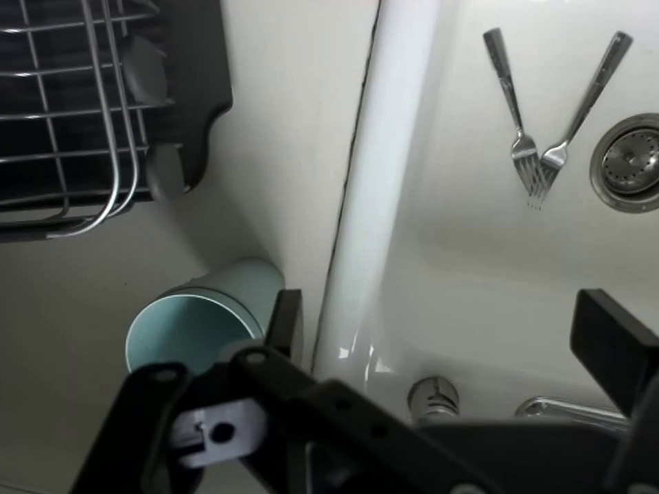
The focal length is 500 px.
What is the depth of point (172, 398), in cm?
10.0
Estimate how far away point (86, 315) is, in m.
0.474
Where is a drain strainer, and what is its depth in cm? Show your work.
Position in the image: (638, 155)
Edge pixels: (622, 135), (651, 186)
Apparent size = √((651 - 622)² + (186 - 135)²) = 59 px
Physical size ≈ 7.0 cm
Depth = focal length × physical size / apparent size = 500 × 7.0 / 59 = 59.3 cm
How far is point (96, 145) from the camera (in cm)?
39.2
